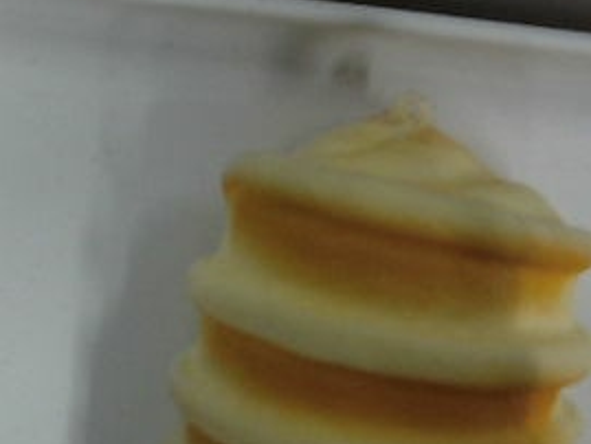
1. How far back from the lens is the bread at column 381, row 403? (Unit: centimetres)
Approx. 14.8 cm.
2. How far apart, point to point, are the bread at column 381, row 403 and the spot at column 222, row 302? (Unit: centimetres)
Approx. 2.7 cm.
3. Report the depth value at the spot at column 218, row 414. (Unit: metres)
Approx. 0.154 m.
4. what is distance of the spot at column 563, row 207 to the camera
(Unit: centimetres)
Approx. 18.7 cm.
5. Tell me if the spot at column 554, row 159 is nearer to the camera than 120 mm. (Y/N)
N.
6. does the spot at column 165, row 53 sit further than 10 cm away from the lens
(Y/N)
Y.
